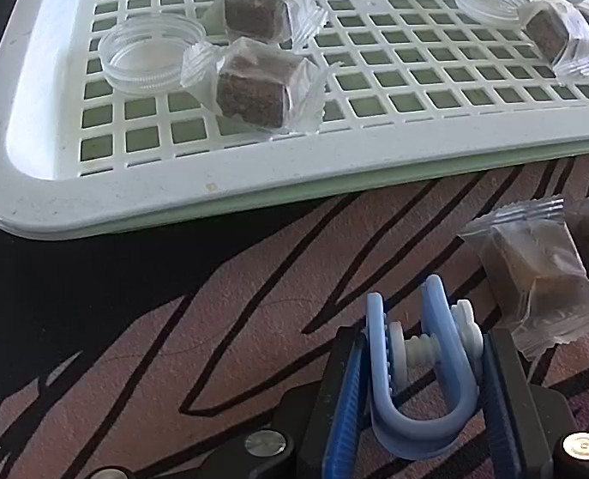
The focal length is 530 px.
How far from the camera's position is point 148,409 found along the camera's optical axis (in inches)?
4.92

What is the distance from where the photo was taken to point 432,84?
194mm

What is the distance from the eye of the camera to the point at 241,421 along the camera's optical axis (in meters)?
0.125

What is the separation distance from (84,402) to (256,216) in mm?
77

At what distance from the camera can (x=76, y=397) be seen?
125 mm

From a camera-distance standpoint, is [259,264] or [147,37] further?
[147,37]

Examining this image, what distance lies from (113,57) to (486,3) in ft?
0.597

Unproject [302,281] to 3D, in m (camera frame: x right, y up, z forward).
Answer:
(0.002, -0.012, 0.151)

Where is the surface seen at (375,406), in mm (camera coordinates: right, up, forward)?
(16, -35, 106)

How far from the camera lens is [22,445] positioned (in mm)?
114

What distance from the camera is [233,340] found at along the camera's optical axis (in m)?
0.138

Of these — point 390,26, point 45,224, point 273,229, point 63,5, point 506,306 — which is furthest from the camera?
point 390,26

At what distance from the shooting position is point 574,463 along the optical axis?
0.223ft

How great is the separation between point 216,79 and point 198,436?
0.344 feet

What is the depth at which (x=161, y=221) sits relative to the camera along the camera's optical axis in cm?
12.1

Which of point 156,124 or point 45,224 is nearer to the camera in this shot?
point 45,224

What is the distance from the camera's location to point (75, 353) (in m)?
0.132

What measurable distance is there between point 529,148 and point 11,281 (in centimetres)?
15.9

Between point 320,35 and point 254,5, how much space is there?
3.5 centimetres

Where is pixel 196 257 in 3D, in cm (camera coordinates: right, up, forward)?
(-2.9, -0.5, 15.4)

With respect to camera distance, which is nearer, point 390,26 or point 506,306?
point 506,306

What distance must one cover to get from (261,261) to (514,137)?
0.082m

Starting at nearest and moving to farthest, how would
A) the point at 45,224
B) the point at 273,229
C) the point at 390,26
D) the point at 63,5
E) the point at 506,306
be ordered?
the point at 45,224 → the point at 506,306 → the point at 273,229 → the point at 63,5 → the point at 390,26
